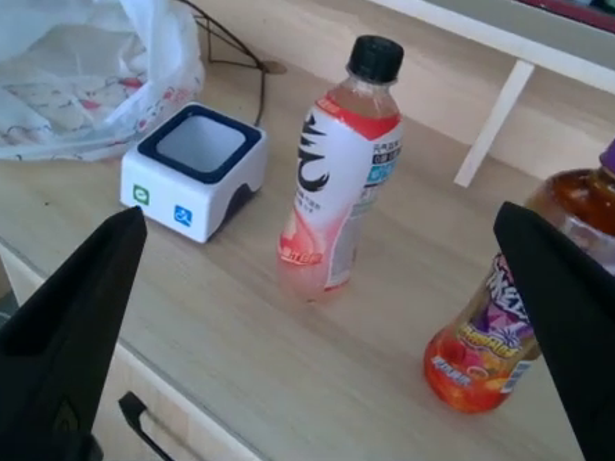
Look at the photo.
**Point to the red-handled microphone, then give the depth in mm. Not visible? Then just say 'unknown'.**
unknown

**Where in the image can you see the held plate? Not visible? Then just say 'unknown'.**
unknown

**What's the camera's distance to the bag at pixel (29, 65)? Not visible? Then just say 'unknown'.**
Depth: 567 millimetres.

